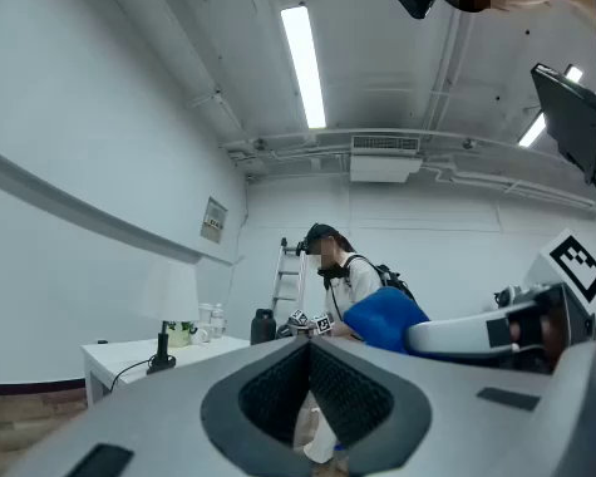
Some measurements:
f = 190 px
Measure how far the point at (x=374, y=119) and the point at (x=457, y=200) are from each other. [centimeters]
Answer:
Estimated: 182.9cm.
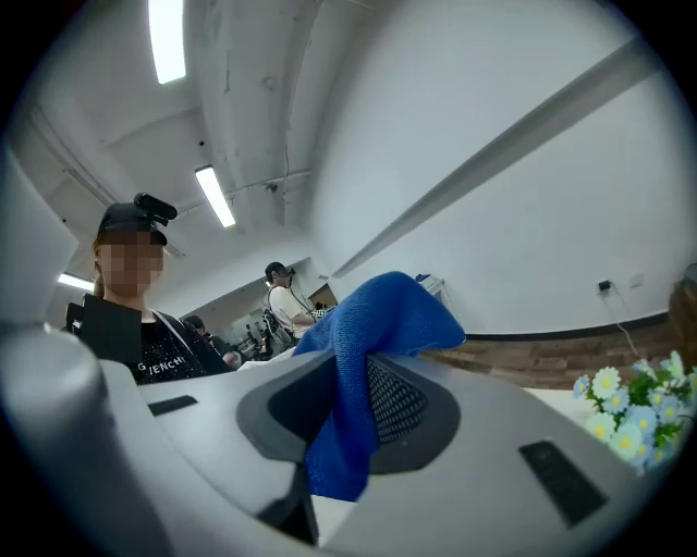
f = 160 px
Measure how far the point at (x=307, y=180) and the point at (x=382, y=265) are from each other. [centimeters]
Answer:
Estimated: 210.2cm.
